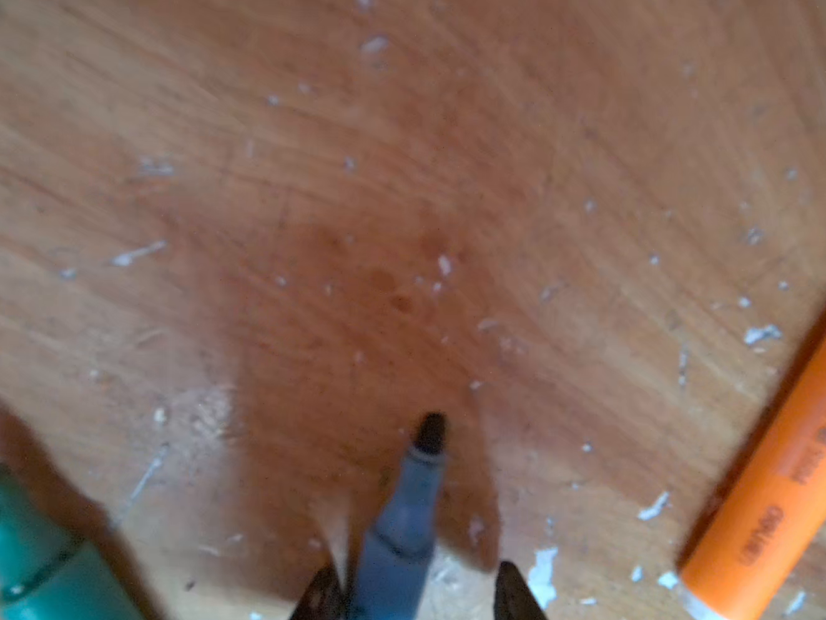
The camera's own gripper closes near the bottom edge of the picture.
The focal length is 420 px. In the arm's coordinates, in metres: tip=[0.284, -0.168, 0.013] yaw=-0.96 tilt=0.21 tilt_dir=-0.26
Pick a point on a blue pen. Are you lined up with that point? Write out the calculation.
Blue pen: at (396, 571)
Where the gripper would land: (405, 590)
Error right in the image ≈ -0.003 m
Error up in the image ≈ 0.010 m
Image right, in the arm's axes = (cos(yaw), sin(yaw)) = (cos(-0.96), sin(-0.96)) = (0.574, -0.819)
Image up, in the arm's axes = (-sin(yaw), cos(yaw)) = (0.819, 0.574)
Move = error right × image right + error up × image up = -0.003 × (0.574, -0.819) + 0.010 × (0.819, 0.574) = (0.006, 0.008) m
New position = tip + move = (0.284, -0.168) + (0.006, 0.008) = (0.290, -0.160) m
Length of the move = √(0.006² + 0.008²) = 0.010 m
Lined up (within 0.02 m)? 0.010 < 0.02, so yes
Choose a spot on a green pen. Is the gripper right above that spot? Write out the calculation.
Green pen: at (59, 604)
Where the gripper would land: (405, 590)
Error right in the image ≈ -0.062 m
Error up in the image ≈ 0.014 m (measured in the arm's xy plane; from this camera angle, the point appears below the landing spot)
Image right, in the arm's axes = (cos(yaw), sin(yaw)) = (cos(-0.96), sin(-0.96)) = (0.574, -0.819)
Image up, in the arm's axes = (-sin(yaw), cos(yaw)) = (0.819, 0.574)
Move = error right × image right + error up × image up = -0.062 × (0.574, -0.819) + 0.014 × (0.819, 0.574) = (-0.024, 0.059) m
New position = tip + move = (0.284, -0.168) + (-0.024, 0.059) = (0.260, -0.109) m
Length of the move = √((-0.024)² + 0.059²) = 0.064 m
Lined up (within 0.02 m)? 0.064 ≥ 0.02, so no
